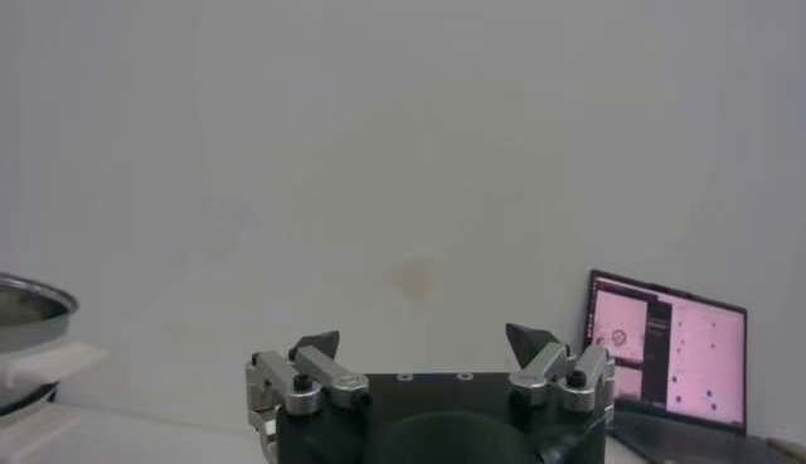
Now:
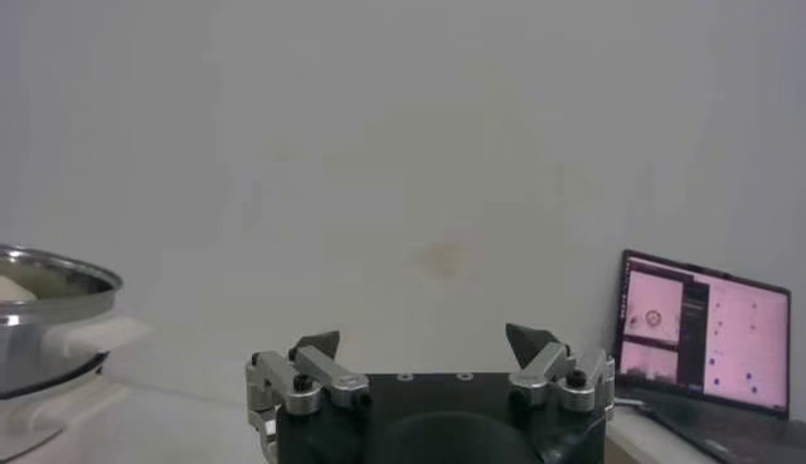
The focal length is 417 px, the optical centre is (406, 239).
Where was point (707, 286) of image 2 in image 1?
[669, 306]
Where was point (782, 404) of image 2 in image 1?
[740, 420]
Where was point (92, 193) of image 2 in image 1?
[54, 208]
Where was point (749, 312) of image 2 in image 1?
[710, 330]
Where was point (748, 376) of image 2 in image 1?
[709, 393]
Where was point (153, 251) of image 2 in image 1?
[117, 268]
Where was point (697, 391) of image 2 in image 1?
[660, 409]
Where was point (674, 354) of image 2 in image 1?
[638, 373]
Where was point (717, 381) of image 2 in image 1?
[679, 398]
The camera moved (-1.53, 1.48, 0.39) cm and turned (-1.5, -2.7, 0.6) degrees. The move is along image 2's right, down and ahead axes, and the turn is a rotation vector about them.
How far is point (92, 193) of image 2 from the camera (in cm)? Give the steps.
Match in image 1: (54, 208)
Lens distortion: small
Without the rotation = (54, 208) rotated by (1.5, 2.7, -0.6) degrees = (85, 202)
Parallax in y = 202 − 193 = 9 px, too small to triangulate
Depth ≈ 69.0 cm
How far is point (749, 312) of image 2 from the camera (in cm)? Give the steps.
Match in image 1: (710, 330)
Lens distortion: small
Without the rotation = (710, 330) rotated by (1.5, 2.7, -0.6) degrees = (740, 318)
Parallax in x = 740 − 749 = -9 px, too small to triangulate
Depth ≈ 77.3 cm
